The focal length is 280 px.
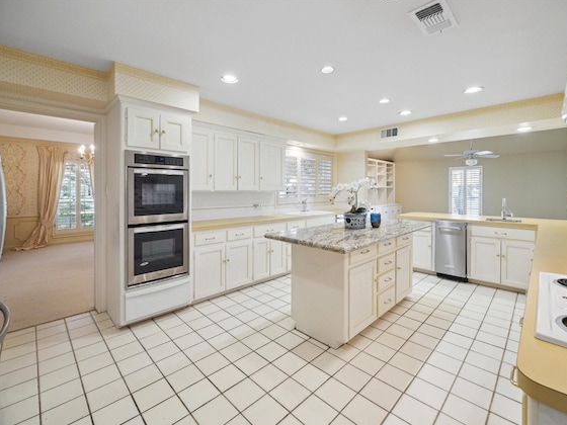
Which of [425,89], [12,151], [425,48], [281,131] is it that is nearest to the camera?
[425,48]

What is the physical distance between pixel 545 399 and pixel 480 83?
3.28 metres

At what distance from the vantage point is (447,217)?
14.3 ft

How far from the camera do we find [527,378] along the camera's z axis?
2.16ft

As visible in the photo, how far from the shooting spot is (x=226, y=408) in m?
1.76

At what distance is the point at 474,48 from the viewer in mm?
2230

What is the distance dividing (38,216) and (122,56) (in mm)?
6315

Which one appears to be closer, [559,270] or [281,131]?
[559,270]

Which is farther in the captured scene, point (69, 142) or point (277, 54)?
point (69, 142)

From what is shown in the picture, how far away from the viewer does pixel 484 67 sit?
2.54m

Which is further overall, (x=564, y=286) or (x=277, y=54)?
(x=277, y=54)

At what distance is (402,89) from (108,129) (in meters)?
3.29

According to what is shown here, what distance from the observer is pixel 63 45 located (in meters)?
2.29

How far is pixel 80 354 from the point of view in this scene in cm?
238

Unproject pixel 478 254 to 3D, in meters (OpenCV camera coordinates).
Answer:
(2.80, 0.60, 3.89)

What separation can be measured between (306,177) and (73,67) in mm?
3956

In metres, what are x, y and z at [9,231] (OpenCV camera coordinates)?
(-6.21, 0.42, 6.44)

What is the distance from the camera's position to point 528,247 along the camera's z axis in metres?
3.52

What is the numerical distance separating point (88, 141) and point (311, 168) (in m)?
5.68

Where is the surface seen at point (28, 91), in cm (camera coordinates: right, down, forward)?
(-228, -109, 254)

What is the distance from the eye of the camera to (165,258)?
3.01 metres

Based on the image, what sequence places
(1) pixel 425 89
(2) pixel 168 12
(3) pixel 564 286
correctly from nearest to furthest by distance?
(3) pixel 564 286, (2) pixel 168 12, (1) pixel 425 89

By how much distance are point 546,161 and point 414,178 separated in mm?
2794
